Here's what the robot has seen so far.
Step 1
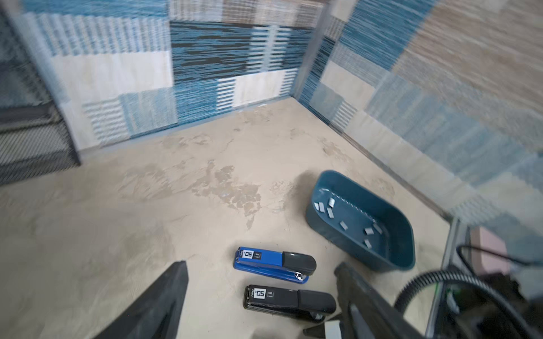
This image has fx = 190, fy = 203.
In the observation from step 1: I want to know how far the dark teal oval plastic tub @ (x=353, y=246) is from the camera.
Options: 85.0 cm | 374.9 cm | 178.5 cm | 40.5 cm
40.5 cm

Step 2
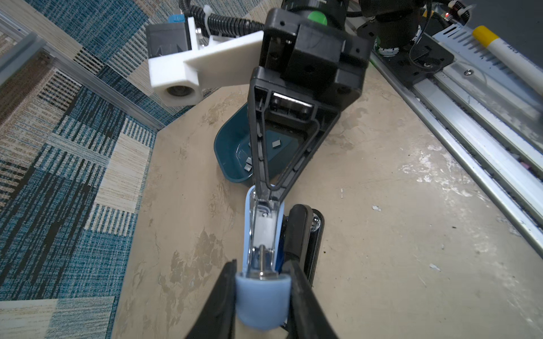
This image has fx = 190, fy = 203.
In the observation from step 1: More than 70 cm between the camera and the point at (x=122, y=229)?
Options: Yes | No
No

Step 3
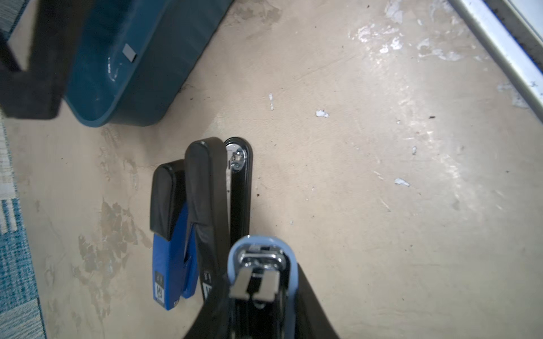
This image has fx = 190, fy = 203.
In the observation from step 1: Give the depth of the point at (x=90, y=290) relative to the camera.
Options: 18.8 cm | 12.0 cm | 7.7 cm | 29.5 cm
29.5 cm

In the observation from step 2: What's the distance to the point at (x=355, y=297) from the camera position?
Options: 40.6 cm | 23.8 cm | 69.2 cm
23.8 cm

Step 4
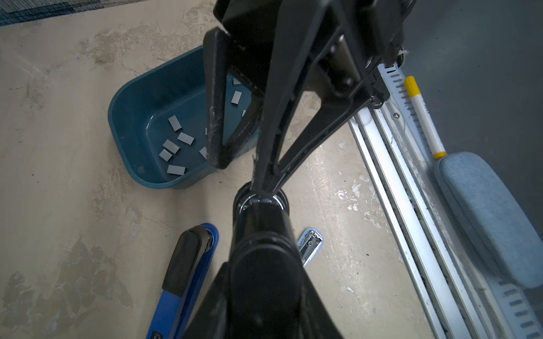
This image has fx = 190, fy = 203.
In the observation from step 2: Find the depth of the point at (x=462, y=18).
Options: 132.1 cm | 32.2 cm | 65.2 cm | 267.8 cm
32.2 cm

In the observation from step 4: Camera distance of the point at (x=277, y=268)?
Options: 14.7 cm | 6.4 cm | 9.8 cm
6.4 cm

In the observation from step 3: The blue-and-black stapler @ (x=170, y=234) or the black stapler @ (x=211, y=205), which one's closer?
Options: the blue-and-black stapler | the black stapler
the black stapler

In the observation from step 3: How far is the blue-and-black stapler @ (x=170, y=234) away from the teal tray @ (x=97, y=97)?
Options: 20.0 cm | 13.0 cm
20.0 cm

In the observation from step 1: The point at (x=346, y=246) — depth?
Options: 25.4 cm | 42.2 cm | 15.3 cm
42.2 cm

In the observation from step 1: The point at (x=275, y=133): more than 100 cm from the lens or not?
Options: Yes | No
No

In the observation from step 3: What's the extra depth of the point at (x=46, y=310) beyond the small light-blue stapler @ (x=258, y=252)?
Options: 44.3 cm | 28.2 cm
28.2 cm

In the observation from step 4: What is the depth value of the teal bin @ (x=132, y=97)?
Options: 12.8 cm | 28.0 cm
28.0 cm

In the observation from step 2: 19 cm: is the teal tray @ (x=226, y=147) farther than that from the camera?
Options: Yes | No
Yes

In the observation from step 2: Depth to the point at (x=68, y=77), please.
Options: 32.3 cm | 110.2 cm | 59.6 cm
59.6 cm

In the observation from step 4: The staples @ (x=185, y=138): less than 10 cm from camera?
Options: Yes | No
No

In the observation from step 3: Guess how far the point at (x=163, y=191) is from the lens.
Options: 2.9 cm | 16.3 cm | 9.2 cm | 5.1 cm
16.3 cm

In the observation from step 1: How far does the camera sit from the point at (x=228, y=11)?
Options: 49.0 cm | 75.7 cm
49.0 cm

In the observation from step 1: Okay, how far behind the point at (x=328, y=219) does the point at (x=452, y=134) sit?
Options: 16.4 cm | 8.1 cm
8.1 cm

